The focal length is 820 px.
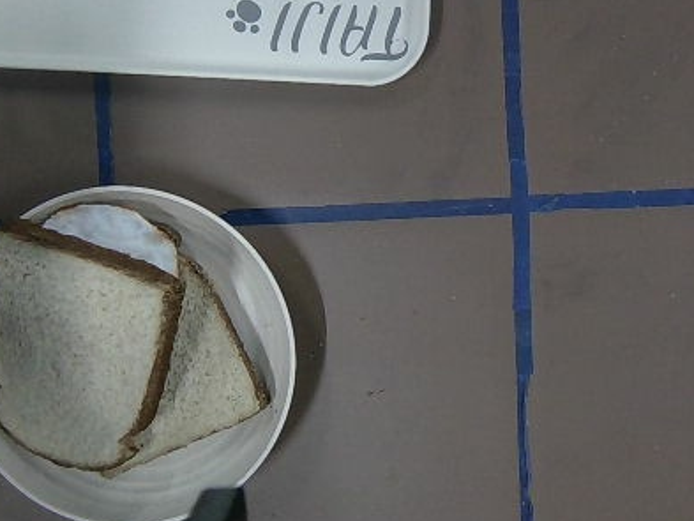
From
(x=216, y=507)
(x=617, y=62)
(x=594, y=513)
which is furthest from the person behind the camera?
(x=594, y=513)

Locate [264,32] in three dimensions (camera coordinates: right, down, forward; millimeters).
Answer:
(-48, -132, 476)

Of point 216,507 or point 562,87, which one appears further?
point 562,87

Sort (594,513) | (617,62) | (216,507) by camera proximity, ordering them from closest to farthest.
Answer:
(216,507)
(617,62)
(594,513)

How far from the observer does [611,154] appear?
1.510 ft

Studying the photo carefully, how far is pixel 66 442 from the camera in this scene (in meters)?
0.505

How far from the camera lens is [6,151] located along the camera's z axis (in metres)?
0.509

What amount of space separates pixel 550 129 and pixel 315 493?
0.849ft

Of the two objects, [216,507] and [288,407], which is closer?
[216,507]

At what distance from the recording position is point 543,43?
1.502ft

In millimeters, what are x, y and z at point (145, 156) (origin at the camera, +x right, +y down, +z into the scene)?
(-119, -62, 498)

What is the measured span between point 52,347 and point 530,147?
295 millimetres

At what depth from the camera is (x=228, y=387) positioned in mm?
489

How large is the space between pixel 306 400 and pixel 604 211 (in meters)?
0.210

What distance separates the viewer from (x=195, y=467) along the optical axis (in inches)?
20.12

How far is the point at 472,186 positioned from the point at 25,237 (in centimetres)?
24.7

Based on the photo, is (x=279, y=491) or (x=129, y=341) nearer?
(x=129, y=341)

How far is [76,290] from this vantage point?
46.7 cm

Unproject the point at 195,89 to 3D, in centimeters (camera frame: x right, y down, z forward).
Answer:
(-8.9, -10.1, 48.8)

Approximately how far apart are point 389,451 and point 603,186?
20.2 cm

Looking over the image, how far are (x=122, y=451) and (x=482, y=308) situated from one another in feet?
0.734

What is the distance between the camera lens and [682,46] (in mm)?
447

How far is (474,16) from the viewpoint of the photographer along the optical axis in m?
0.461
